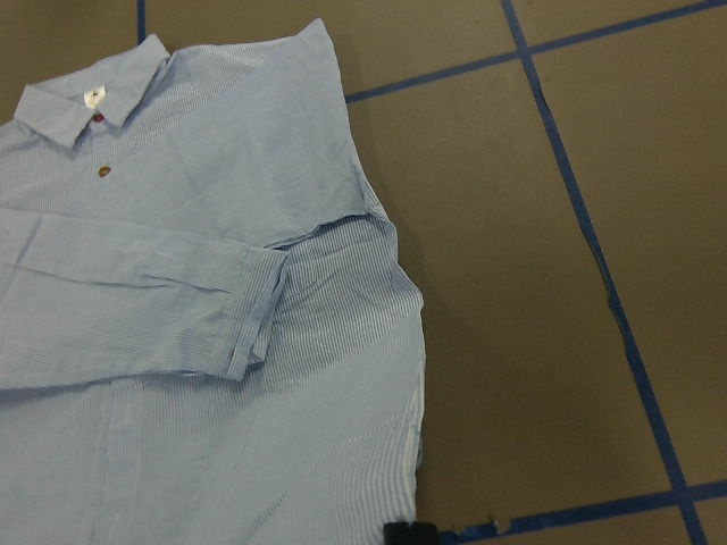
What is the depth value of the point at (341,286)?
453 mm
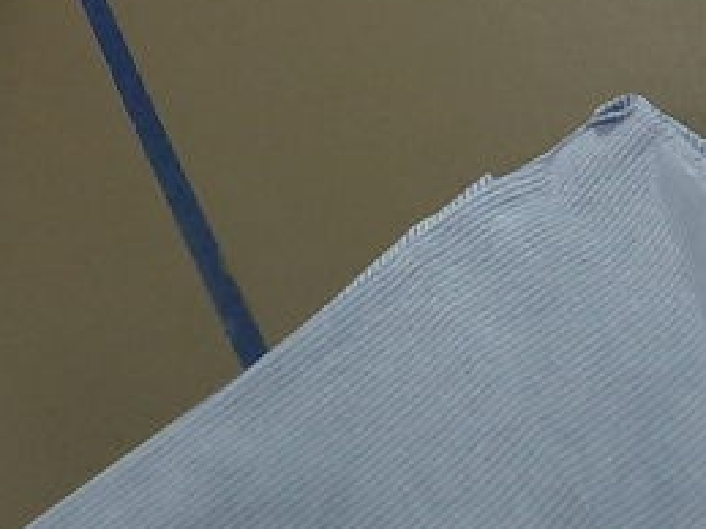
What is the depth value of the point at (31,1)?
541 mm
